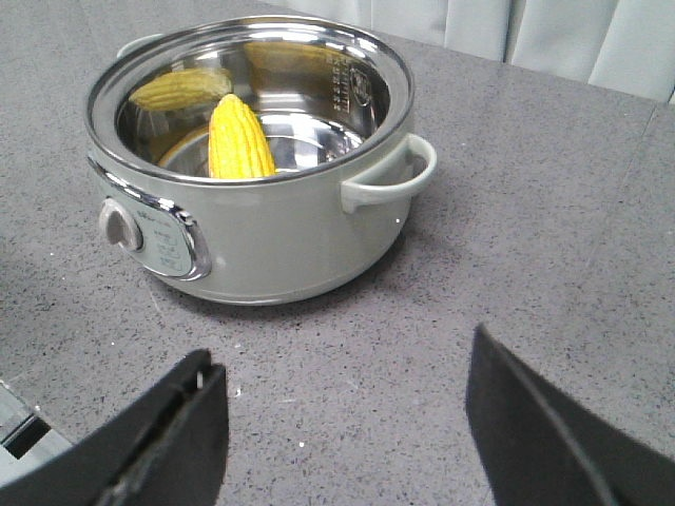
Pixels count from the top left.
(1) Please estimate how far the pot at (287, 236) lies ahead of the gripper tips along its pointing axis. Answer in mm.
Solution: 216
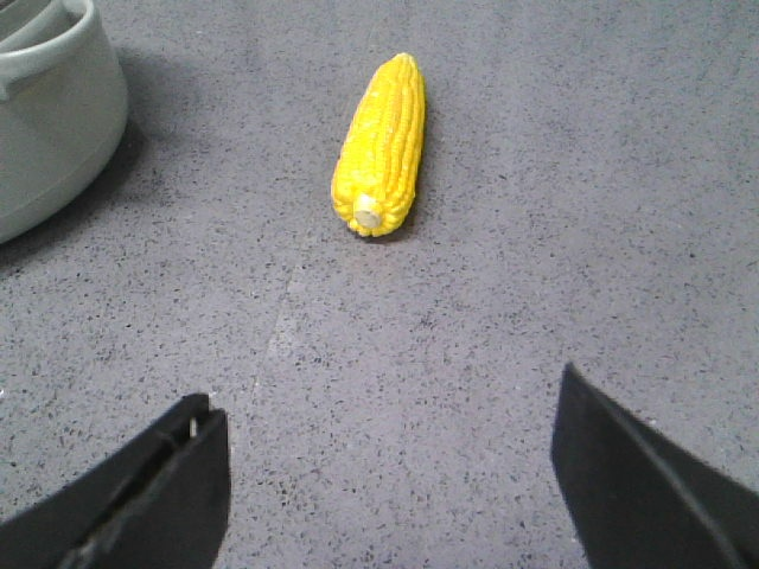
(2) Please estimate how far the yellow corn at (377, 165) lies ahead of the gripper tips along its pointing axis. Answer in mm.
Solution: 244
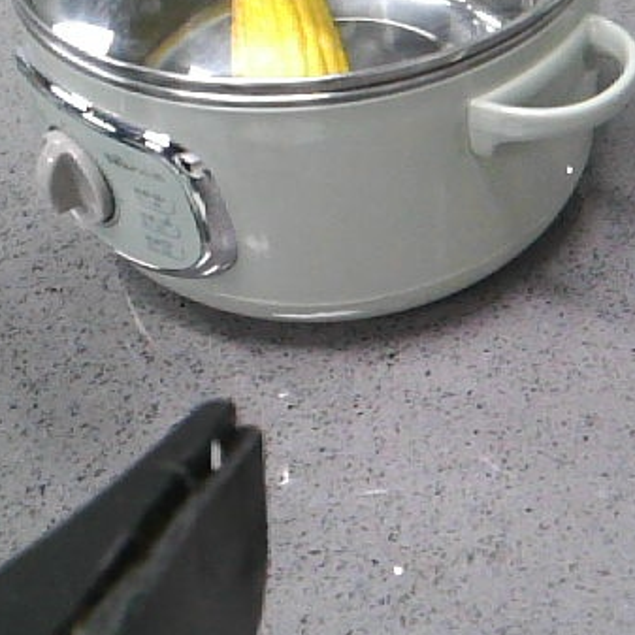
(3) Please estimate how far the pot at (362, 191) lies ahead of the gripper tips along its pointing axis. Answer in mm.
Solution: 213
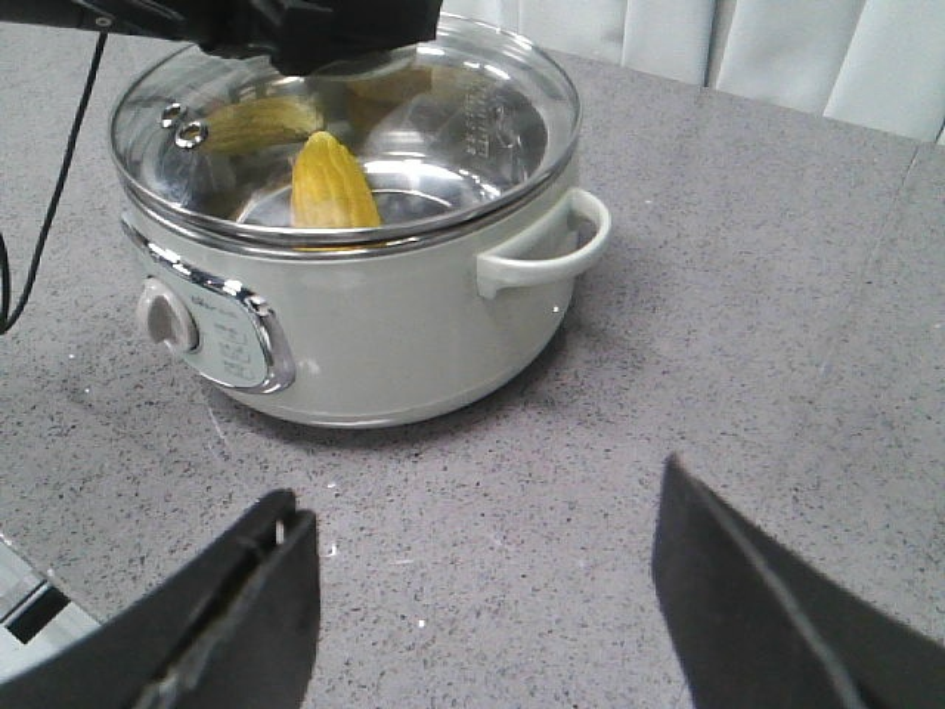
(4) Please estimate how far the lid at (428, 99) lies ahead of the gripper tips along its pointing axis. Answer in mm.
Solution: 392
